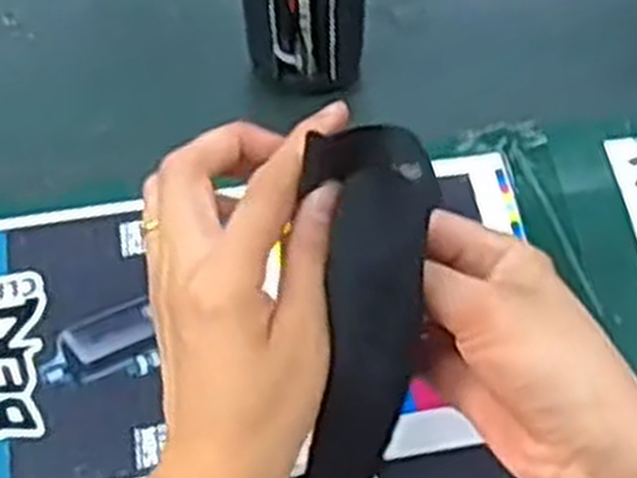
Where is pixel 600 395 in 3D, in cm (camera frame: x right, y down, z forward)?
(10.1, 5.6, 37.7)

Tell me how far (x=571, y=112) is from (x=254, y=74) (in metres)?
0.178

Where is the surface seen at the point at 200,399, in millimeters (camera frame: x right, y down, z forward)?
(-43, 59, 392)

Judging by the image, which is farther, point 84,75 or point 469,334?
point 84,75

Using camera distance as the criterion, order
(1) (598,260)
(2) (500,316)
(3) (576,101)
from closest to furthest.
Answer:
(2) (500,316), (1) (598,260), (3) (576,101)

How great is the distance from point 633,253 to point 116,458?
27.2 centimetres

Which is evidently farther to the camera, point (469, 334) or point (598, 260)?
point (598, 260)

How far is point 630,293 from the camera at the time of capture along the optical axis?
0.523 m

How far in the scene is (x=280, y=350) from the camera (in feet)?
1.297

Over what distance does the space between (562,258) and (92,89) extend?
274 millimetres

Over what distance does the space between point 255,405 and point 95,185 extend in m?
0.212

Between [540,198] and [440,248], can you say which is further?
[540,198]

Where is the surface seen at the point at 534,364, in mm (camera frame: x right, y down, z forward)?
(78, 45, 378)

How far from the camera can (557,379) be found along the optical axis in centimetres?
37.6

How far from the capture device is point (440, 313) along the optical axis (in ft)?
1.293

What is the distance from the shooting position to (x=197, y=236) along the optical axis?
408 mm

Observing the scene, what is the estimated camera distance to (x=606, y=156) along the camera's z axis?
0.563m

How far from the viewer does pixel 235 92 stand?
589 millimetres

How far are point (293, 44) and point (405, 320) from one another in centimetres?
21.3

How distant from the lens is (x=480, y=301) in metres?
0.385

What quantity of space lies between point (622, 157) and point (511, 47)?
97 millimetres

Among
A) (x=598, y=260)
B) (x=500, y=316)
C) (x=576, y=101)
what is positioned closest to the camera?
(x=500, y=316)

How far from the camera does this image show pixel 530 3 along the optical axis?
2.046ft
